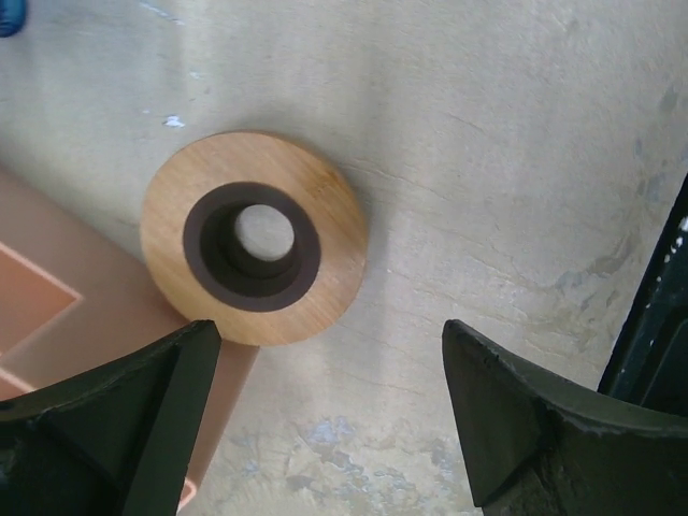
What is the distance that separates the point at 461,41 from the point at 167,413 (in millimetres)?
167

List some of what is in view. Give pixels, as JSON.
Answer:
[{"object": "wooden ring", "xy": [344, 231]}]

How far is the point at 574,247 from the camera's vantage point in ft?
0.648

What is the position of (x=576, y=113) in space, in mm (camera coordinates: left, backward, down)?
(-95, -173, -62)

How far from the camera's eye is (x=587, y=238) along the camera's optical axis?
19.5 cm

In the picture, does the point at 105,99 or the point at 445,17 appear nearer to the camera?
the point at 445,17

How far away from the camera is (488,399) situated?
10.2 cm

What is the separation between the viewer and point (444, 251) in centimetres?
20.3

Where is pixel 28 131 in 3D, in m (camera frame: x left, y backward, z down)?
(0.150, -0.194, -0.061)

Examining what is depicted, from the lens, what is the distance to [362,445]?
0.854ft

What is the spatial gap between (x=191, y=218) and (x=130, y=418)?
10.5cm

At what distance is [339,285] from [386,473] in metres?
0.153

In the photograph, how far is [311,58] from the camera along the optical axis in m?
0.172

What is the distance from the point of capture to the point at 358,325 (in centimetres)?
22.4

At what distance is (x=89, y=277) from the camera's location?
0.616 feet

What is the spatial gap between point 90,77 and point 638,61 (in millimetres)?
229

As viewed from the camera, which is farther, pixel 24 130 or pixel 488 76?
pixel 24 130

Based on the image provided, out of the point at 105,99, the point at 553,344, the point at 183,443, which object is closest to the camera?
the point at 183,443
